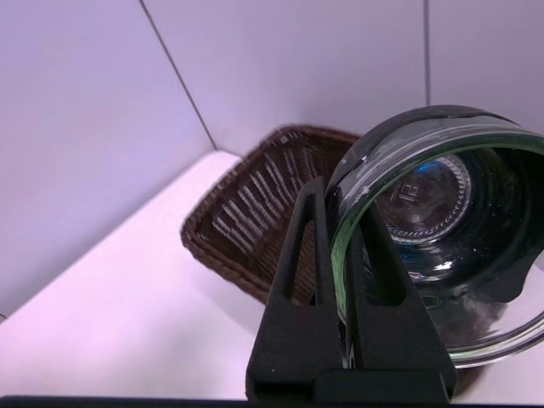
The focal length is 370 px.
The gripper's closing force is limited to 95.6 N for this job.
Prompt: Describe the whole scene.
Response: A black gripper holds a clear glass-like container by its rim in the foreground. Behind it, a dark brown woven basket rests on a white surface. Pale, lilac-tinted panels with dark seams form the background.

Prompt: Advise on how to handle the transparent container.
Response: Grip the rim gently and avoid knocking it.

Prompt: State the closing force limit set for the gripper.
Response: The gripper's closing force limit is 95.6 N.

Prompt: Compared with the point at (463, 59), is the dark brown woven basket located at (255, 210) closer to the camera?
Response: no

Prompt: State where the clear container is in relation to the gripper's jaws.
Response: The clear container's wall is between the gripper's two black jaws.

